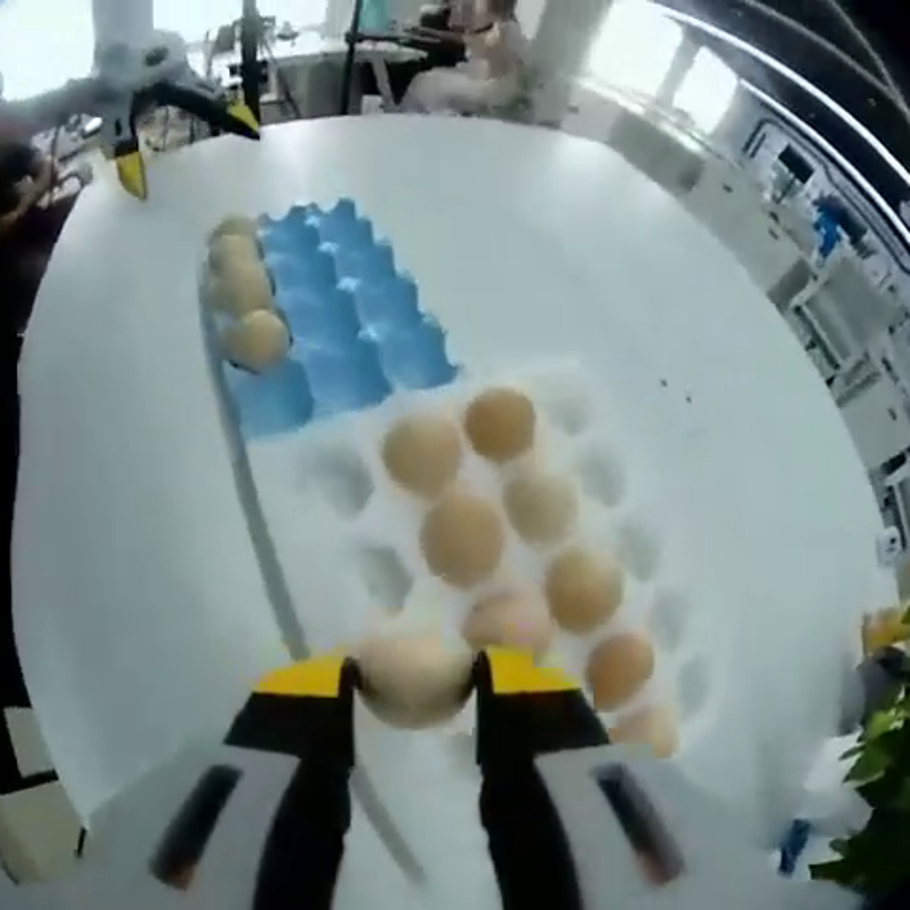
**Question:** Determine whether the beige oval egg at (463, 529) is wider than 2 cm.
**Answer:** Yes

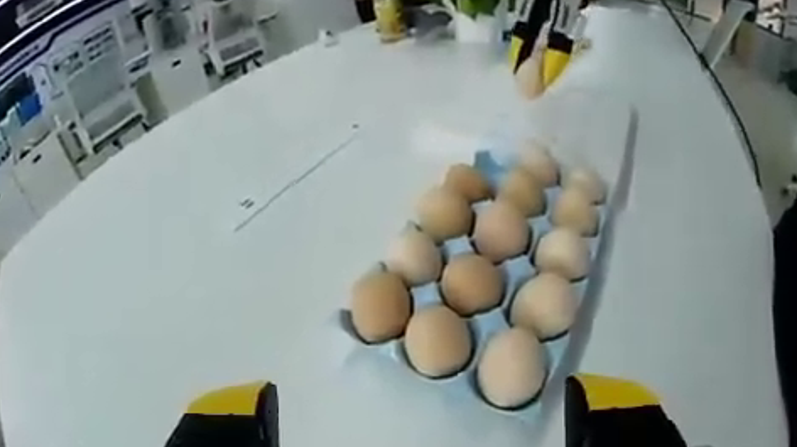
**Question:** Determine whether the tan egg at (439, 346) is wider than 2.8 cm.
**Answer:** Yes

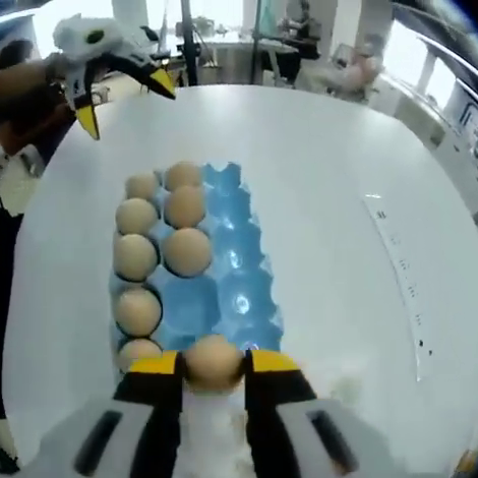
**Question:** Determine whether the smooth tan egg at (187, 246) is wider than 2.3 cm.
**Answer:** Yes

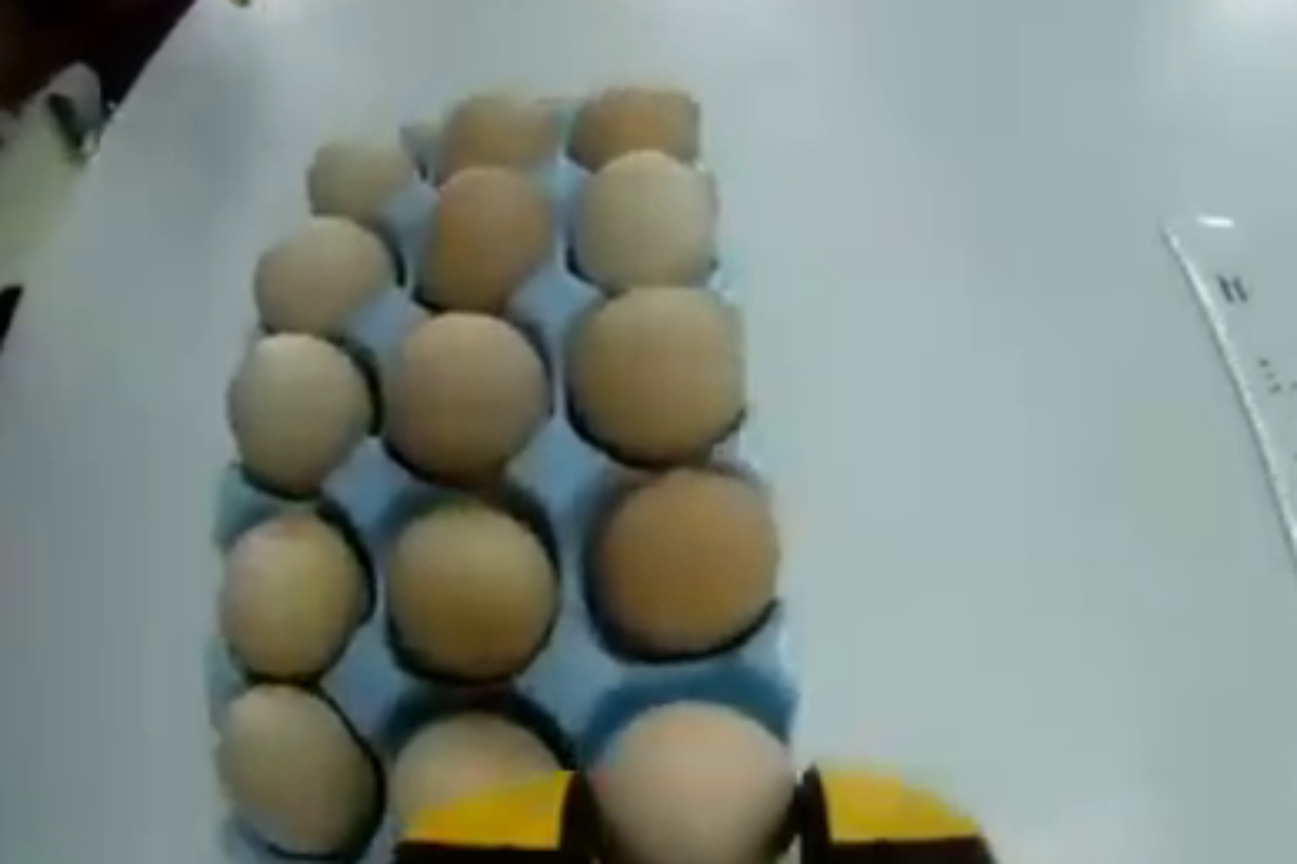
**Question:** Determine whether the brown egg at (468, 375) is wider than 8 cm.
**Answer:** No

